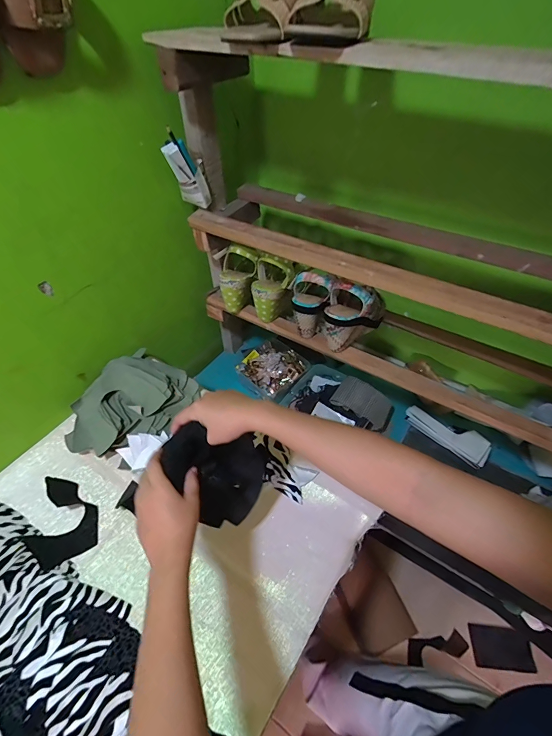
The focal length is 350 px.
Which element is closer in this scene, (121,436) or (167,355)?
(121,436)

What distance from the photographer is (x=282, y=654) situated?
0.487 metres

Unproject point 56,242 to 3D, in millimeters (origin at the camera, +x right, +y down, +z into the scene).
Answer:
(-369, -211, 593)

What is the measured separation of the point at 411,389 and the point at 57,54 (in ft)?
2.461

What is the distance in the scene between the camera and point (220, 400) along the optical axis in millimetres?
460

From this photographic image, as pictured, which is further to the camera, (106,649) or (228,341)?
(228,341)

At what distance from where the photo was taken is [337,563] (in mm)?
565

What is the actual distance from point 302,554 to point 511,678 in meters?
0.979

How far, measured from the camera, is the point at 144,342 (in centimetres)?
85.1

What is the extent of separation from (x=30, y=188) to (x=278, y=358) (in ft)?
2.010

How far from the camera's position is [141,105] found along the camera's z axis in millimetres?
609

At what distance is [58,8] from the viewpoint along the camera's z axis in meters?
0.430

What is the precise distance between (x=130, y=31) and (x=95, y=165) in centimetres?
20.9

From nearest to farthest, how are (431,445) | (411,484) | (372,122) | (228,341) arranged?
(411,484) < (372,122) < (431,445) < (228,341)

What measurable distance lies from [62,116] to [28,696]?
0.799 metres

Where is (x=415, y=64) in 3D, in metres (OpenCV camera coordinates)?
(0.152, -0.330, 0.384)

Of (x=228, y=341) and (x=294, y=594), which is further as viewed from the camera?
(x=228, y=341)

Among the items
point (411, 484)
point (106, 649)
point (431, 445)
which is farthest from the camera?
point (431, 445)

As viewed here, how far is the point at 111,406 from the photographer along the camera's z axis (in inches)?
27.99

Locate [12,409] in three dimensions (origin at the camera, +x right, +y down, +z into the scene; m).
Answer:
(-0.470, 0.074, 0.631)

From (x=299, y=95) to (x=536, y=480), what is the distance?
1.032 meters

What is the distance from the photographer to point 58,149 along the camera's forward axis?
0.545 m

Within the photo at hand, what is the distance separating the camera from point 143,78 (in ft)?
1.945
